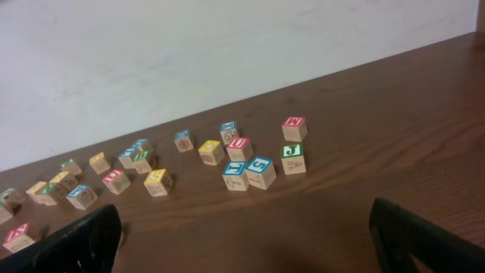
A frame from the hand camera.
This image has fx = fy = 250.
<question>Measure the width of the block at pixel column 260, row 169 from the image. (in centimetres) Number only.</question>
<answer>4</answer>
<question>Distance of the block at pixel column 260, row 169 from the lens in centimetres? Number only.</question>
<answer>33</answer>
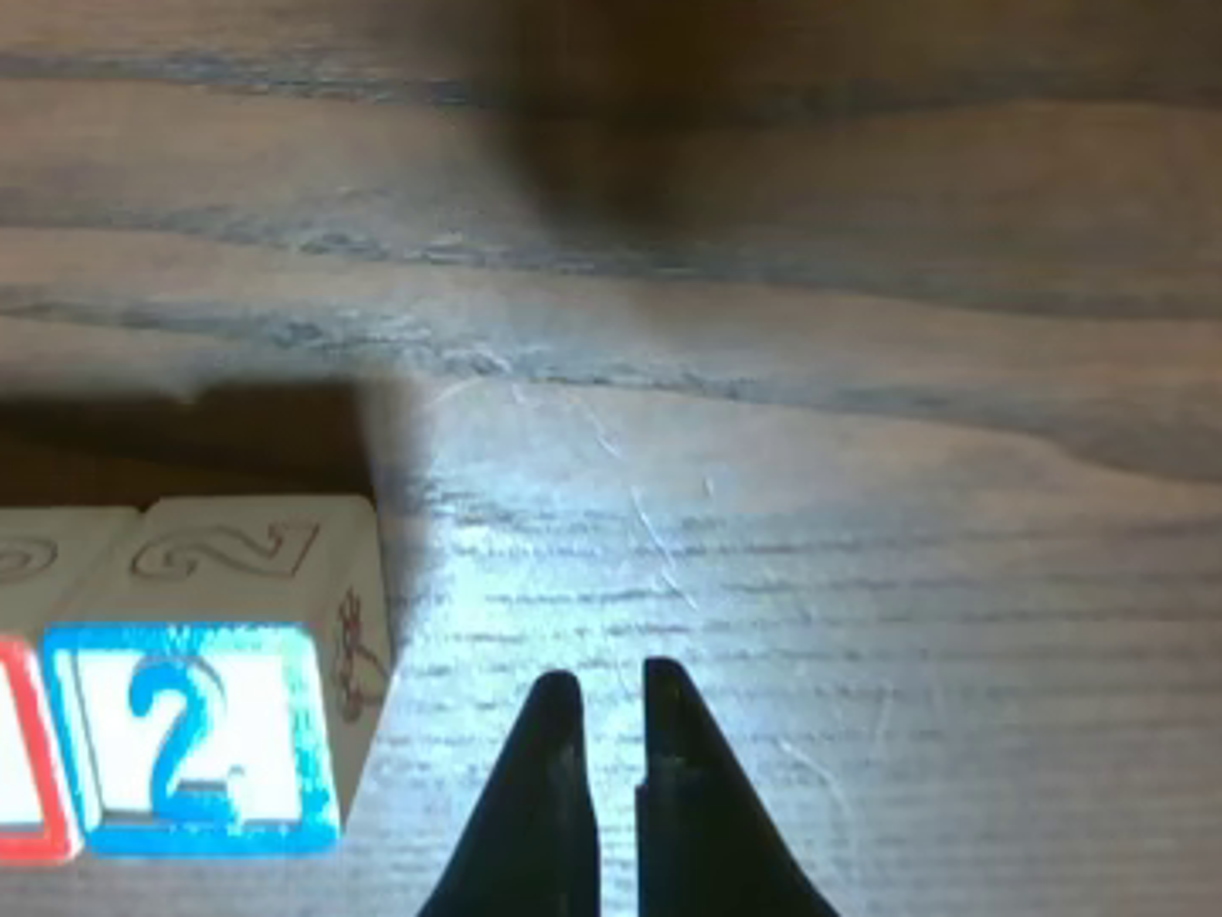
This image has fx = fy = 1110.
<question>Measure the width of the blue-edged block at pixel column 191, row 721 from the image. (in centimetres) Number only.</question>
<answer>3</answer>
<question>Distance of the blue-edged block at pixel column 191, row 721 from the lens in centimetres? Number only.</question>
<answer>12</answer>
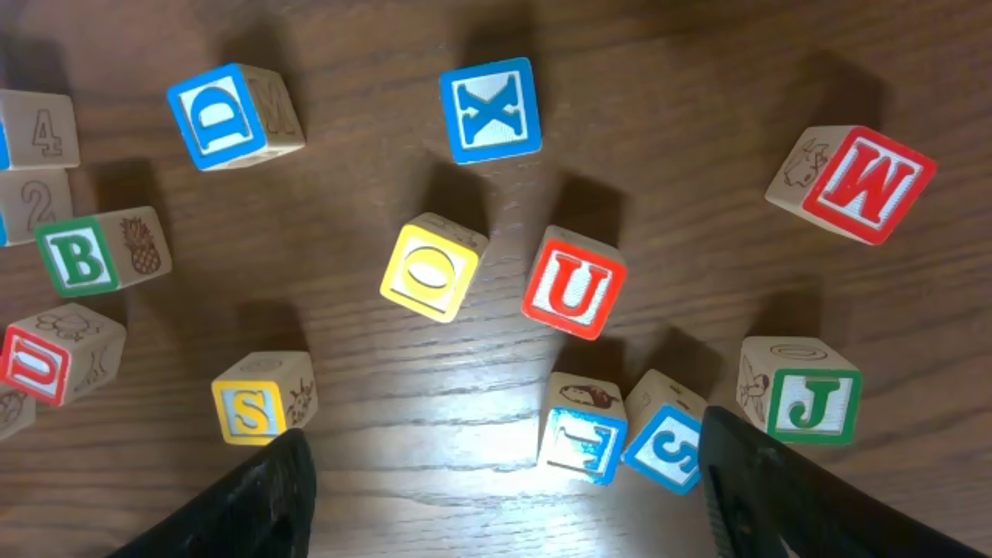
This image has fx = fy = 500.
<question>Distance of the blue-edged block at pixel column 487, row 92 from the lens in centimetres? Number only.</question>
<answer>16</answer>
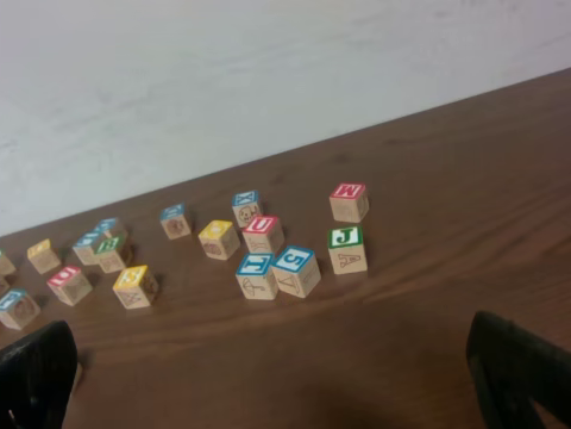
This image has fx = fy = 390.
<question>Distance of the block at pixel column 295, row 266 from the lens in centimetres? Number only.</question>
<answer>33</answer>
